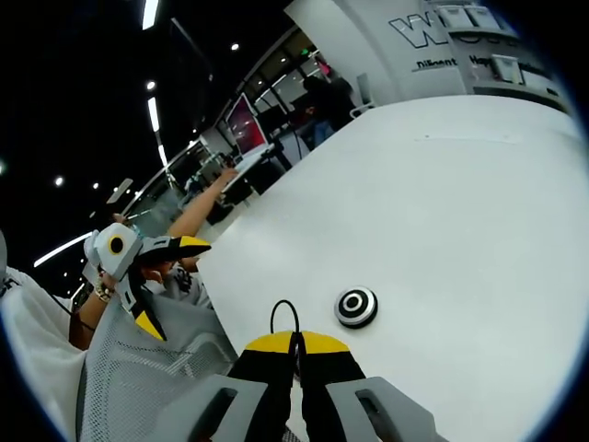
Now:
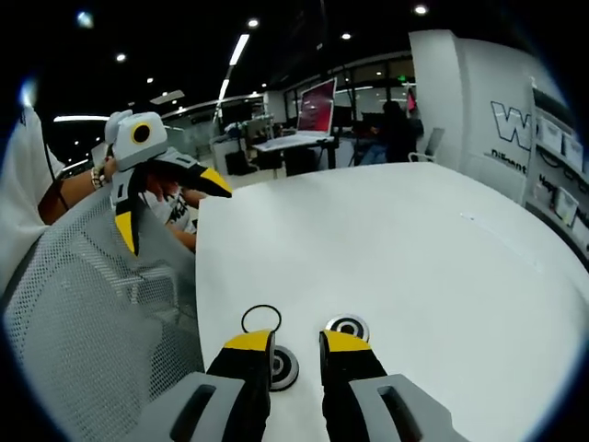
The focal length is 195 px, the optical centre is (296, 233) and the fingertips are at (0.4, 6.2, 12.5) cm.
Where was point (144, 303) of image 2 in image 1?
[198, 371]
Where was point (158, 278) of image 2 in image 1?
[201, 346]
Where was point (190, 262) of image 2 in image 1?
[214, 318]
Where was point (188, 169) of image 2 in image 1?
[168, 247]
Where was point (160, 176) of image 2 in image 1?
[150, 264]
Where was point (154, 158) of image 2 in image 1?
[137, 255]
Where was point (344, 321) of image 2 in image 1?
[349, 295]
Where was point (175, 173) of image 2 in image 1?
[161, 255]
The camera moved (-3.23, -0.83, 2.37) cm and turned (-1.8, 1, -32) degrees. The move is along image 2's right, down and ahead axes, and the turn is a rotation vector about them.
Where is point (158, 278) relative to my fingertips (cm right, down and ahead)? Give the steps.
In image 1: (201, 346)
Lens distortion: too large to triangulate
Estimated depth ≈ 20.5 cm
Right of the camera ≈ -18.2 cm
Down from the camera ≈ 5.9 cm
From the fingertips = (right, down, depth) - fingertips = (-18.2, 5.9, 20.5) - (0.4, 6.2, 12.5) = (-18.6, -0.3, 8.0) cm
Between the fingers? no
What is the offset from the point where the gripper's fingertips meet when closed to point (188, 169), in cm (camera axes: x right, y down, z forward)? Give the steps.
In image 1: (168, 247)
Lens distortion: too large to triangulate
Estimated depth ≈ 20.2 cm
Right of the camera ≈ -13.2 cm
Down from the camera ≈ -7.8 cm
From the fingertips = (right, down, depth) - fingertips = (-13.2, -7.8, 20.2) - (0.4, 6.2, 12.5) = (-13.6, -14.0, 7.7) cm
Between the fingers? no
